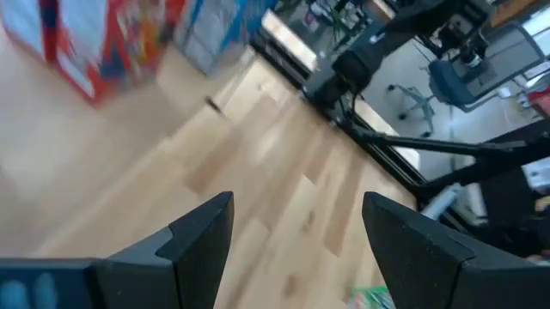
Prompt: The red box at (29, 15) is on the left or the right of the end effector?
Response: Left.

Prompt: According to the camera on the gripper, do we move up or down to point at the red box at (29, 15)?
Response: Up.

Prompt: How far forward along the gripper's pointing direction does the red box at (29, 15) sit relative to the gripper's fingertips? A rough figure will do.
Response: 0.13 m.

